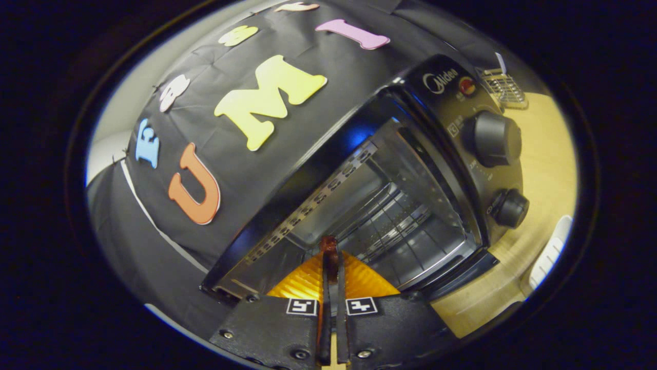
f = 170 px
(1) Estimate the distance between the camera and the surface at x=208, y=220. (Unit: cm)
Solution: 51.5 cm
(2) Report the depth value at the surface at x=197, y=154. (Unit: cm)
Solution: 45.5 cm
(3) How long would a straight line from the surface at x=197, y=154 to the surface at x=200, y=249 be, in cm?
Solution: 47.6 cm
(4) What's the range from the camera to the surface at x=241, y=78, in cm?
Solution: 38.3 cm
(5) Estimate the true distance between the surface at x=208, y=220 and the surface at x=269, y=171. (Unit: cm)
Solution: 36.0 cm
